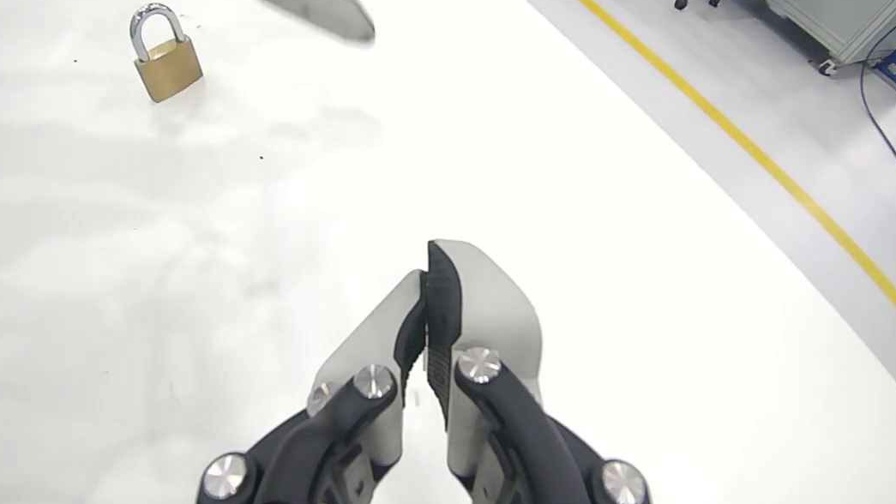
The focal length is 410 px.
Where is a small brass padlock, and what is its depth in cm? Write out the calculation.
Position in the image: (171, 67)
Endpoints: (135, 62), (186, 36)
Size in the image = sqrt((186 - 135)**2 + (62 - 36)**2) = 57 px
Actual size ~ 4.1 cm
Depth = focal length * actual size / size in the image = 410 * 4.1 / 57 = 29.5 cm
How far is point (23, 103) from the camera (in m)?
0.285
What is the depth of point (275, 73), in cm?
33.5
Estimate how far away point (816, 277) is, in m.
1.352
